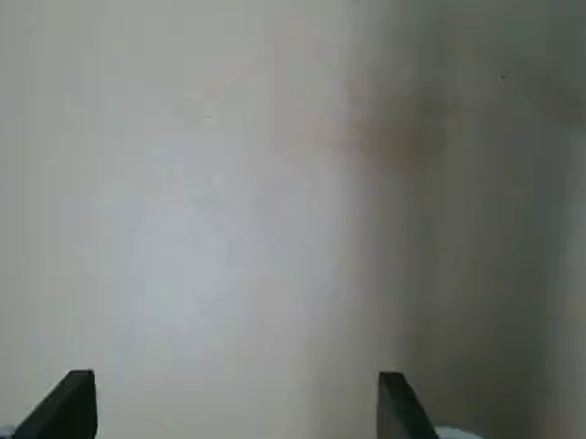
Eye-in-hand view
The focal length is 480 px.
Input: Quick sanity check: the point at (414, 336) more than 34 centimeters out from the camera? True or false?
Output: true
Input: Say the depth of the point at (460, 295). Give it in centimeters.
Output: 62.1 centimeters
Input: Tell me how far into the scene the point at (30, 348) sits, measured from the camera. Give it in centimeters.
Output: 62.9 centimeters
Input: Depth reading at the point at (322, 269)? Give it in centimeters.
Output: 61.3 centimeters
Input: Distance of the point at (77, 182) from the lens? Give it in centimeters.
Output: 59.0 centimeters
